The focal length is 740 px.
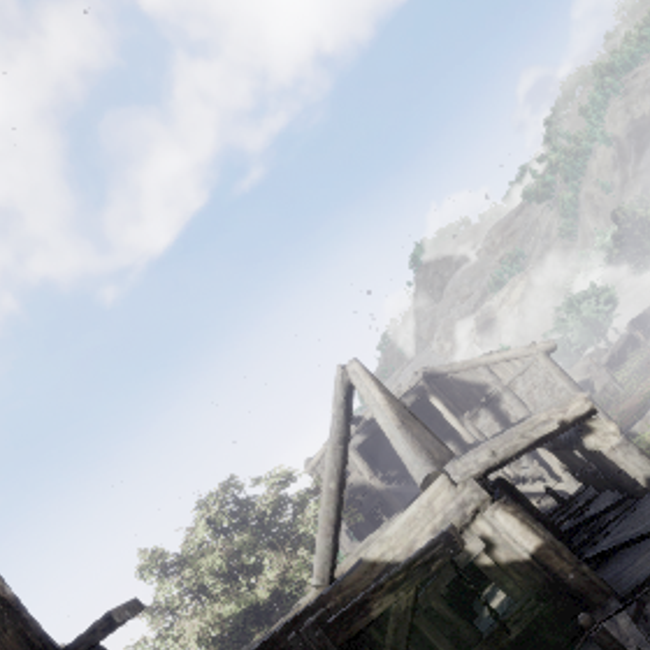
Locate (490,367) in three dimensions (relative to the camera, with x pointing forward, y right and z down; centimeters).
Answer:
(3514, 813, 214)

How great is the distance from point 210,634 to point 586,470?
15161 mm

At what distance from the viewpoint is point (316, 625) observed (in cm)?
550

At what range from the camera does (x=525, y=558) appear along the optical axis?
10.9 metres

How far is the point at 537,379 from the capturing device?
3441cm

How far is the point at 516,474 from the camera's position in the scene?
3407 cm

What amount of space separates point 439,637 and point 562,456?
31.1 feet

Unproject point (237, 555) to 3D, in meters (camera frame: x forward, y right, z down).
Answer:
(28.31, -3.19, 8.88)

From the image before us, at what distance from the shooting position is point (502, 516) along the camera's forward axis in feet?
35.9

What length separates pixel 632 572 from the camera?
1127 cm

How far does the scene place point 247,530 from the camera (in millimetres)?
28918

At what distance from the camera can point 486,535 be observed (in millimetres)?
11067

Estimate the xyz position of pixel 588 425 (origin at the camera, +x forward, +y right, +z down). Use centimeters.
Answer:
(1120, 414, 159)

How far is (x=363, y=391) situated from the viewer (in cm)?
1486

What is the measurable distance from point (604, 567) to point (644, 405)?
35731 mm
